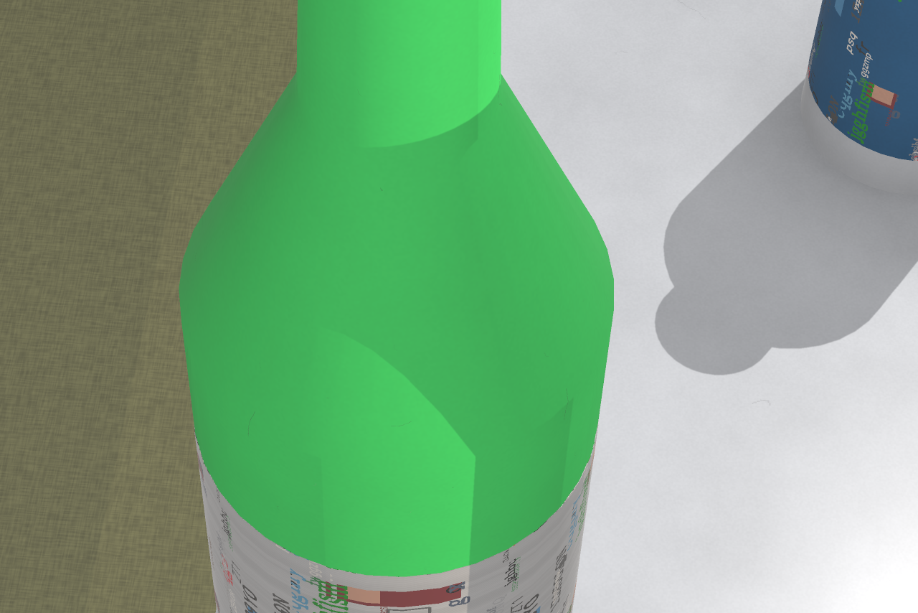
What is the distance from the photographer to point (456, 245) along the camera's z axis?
1.154ft

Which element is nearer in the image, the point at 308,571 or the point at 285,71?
the point at 308,571

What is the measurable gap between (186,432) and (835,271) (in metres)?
1.076

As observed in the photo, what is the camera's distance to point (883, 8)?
59.8 centimetres

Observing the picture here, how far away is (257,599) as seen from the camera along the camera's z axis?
1.401ft

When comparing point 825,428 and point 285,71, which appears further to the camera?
point 285,71

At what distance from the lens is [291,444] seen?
372 millimetres

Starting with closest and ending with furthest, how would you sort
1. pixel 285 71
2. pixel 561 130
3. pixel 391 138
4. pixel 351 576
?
pixel 391 138, pixel 351 576, pixel 561 130, pixel 285 71

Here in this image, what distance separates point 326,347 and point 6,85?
1.545 meters

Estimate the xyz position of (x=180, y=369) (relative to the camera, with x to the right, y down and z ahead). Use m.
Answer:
(-0.209, 0.047, 1.691)

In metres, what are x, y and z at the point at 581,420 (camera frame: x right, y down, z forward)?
(0.021, 0.020, 0.393)

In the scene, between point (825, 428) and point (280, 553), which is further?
point (825, 428)

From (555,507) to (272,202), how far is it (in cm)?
8.6

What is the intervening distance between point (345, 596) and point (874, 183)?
0.292m

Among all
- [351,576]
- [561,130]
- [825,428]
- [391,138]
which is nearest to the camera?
[391,138]

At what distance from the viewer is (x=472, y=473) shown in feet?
1.235

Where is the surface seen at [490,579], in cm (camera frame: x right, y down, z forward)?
(0.6, 5.0, 40.9)

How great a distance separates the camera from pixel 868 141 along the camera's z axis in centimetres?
63.7

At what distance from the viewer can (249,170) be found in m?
0.366

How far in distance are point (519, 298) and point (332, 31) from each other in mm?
61

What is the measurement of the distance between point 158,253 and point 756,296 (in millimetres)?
1174

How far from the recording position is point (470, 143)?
0.345 metres

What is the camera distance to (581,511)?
1.407 feet
